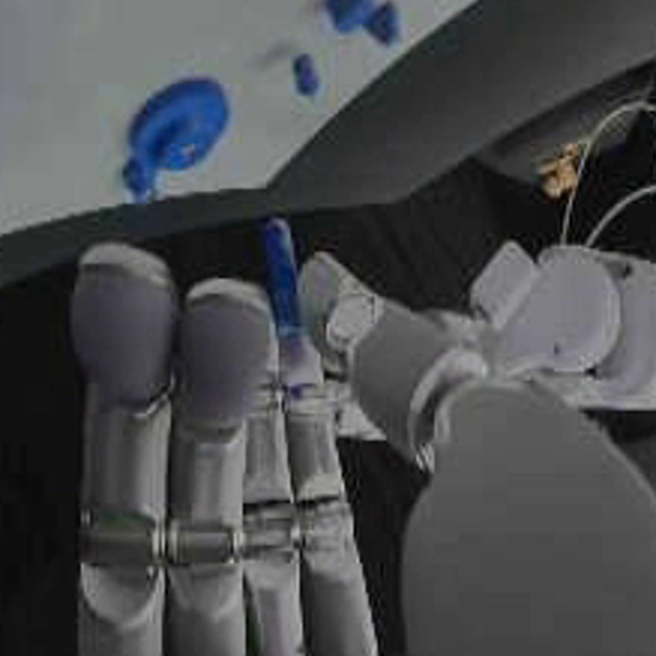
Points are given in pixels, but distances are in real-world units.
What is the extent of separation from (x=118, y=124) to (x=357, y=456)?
2.995 feet

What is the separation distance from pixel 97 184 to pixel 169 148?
0.193ft

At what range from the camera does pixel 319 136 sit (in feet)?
1.232

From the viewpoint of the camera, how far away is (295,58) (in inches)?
9.31

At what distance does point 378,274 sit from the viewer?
143.4 cm

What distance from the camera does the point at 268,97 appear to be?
0.269m

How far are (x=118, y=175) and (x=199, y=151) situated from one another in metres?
0.057

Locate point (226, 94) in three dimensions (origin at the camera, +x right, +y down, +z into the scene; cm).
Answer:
(-6.4, -11.8, 24.0)

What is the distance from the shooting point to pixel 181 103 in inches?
8.19

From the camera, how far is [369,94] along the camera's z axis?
0.342 meters

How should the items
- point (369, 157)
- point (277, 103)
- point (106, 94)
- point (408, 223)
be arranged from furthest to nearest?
point (408, 223), point (369, 157), point (277, 103), point (106, 94)

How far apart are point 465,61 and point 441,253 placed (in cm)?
159.4

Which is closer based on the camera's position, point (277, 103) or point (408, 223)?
point (277, 103)

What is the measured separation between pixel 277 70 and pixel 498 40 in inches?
8.45

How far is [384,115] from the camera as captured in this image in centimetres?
39.6

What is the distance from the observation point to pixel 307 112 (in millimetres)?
317

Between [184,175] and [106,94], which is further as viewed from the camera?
[184,175]

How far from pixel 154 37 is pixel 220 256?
707 mm

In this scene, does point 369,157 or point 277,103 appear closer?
point 277,103

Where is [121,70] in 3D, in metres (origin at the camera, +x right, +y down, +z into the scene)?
(-0.099, -0.103, 0.174)

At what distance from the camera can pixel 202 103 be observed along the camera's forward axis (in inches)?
8.55

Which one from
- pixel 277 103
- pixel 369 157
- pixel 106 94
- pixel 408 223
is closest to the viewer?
pixel 106 94

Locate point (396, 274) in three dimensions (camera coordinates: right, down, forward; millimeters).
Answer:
(260, -169, 1540)
